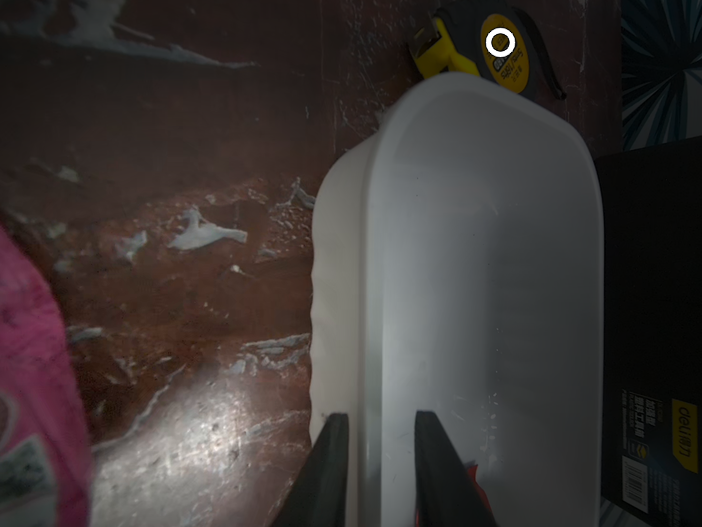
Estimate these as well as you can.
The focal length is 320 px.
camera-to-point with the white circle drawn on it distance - 7 inches.
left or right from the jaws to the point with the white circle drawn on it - Right.
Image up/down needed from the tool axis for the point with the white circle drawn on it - Up.
